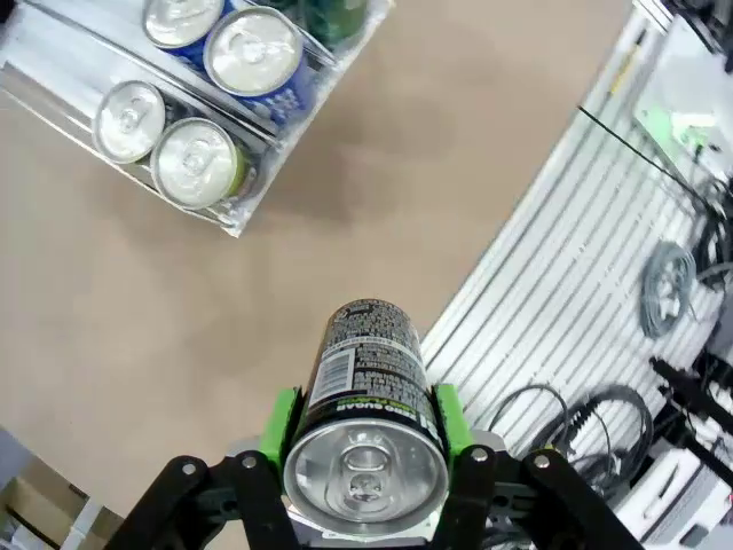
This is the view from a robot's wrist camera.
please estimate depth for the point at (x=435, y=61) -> approx. 32.5 cm
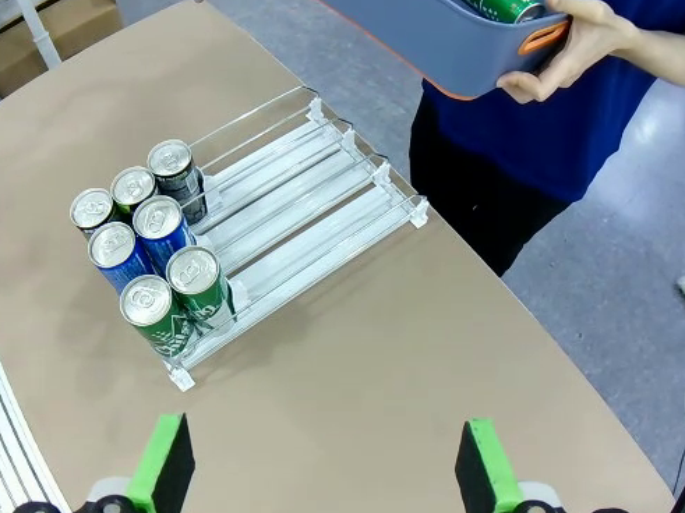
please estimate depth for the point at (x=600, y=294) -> approx. 160.8 cm
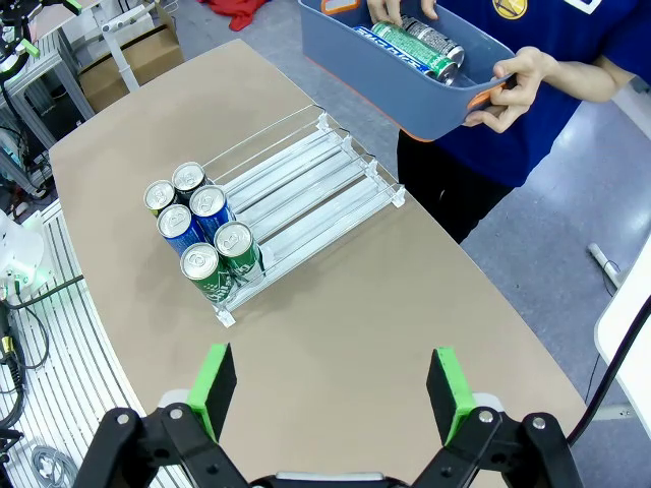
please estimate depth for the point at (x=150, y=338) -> approx. 55.1 cm
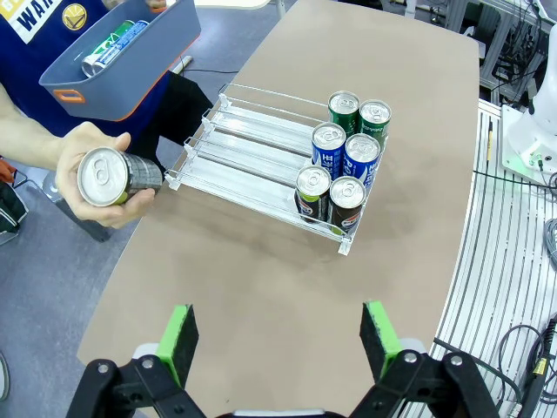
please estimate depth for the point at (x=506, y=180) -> approx. 66.6 cm
